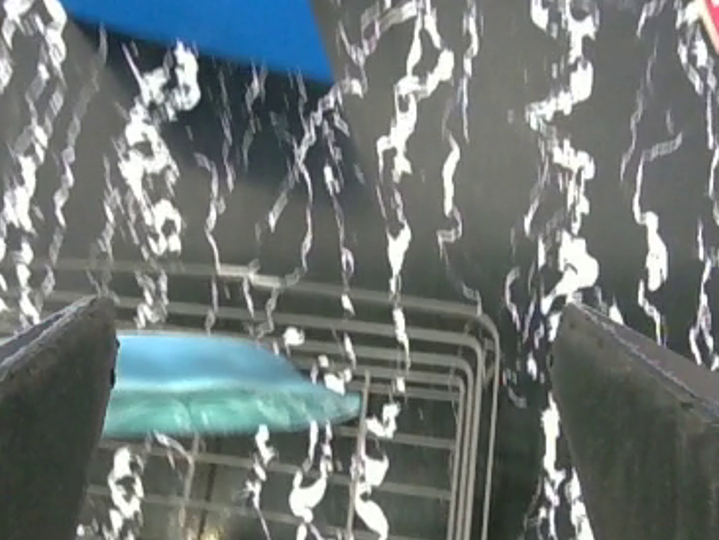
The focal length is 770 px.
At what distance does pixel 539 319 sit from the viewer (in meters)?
0.533

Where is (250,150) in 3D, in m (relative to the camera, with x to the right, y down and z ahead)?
(-0.088, -0.097, 0.615)

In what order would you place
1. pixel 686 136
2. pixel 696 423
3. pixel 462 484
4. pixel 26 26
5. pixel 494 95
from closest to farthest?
pixel 696 423 → pixel 462 484 → pixel 686 136 → pixel 494 95 → pixel 26 26

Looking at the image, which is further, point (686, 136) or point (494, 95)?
point (494, 95)

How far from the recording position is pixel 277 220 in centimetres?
58.9

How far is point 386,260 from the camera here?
1.852ft

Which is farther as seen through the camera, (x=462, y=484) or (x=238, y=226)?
(x=238, y=226)

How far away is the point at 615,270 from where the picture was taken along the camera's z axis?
537 mm

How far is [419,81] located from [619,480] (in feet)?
1.734

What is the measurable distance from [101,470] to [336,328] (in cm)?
19.3

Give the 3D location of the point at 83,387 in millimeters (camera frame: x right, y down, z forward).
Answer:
(-48, 20, 134)

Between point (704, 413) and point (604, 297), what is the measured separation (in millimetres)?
457

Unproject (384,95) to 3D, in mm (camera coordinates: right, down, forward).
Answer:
(20, -141, 614)

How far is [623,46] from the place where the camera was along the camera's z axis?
59.6 cm

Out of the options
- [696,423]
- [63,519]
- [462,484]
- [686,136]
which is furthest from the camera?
[686,136]

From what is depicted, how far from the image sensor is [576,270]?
21.29 inches

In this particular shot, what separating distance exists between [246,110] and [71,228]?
6.75 inches

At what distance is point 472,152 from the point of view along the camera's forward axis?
0.584m

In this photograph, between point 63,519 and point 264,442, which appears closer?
point 63,519

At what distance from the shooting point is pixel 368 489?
0.512m

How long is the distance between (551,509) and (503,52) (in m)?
0.345

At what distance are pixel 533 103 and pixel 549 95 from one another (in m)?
0.014

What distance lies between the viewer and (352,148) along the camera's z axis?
60.1 centimetres
